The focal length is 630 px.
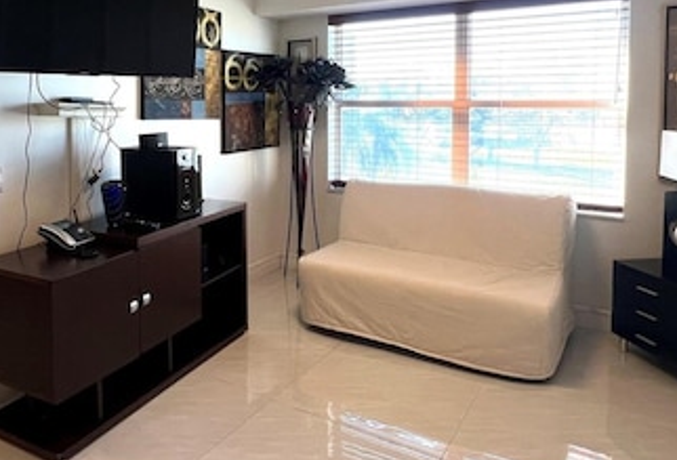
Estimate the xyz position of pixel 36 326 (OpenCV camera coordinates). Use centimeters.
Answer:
(-122, 39, 240)

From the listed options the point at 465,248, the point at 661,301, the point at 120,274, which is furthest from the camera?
the point at 465,248

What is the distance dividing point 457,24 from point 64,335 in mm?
3315

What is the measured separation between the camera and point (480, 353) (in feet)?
11.2

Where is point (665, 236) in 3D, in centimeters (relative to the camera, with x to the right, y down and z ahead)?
(167, 2, 350)

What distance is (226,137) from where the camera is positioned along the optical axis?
14.6 feet

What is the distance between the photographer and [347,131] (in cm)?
493

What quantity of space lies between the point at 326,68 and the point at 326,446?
277 centimetres

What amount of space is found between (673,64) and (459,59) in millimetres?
1265

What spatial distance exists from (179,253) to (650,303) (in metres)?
2.44

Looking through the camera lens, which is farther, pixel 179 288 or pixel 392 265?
pixel 392 265

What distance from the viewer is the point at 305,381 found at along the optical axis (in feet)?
10.8

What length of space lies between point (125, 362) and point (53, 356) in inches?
18.2

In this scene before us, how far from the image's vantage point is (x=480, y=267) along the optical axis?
154 inches

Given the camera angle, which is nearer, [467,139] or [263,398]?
[263,398]

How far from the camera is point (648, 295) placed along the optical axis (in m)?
3.47

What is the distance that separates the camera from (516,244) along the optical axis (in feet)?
12.7

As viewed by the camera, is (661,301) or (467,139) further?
(467,139)

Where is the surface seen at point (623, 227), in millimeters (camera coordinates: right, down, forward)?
(1711, -23, 4084)

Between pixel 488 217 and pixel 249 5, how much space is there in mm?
2339

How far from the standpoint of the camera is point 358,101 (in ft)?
15.8

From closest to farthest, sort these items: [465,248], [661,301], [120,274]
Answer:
[120,274], [661,301], [465,248]

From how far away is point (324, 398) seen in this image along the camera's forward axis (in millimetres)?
3129
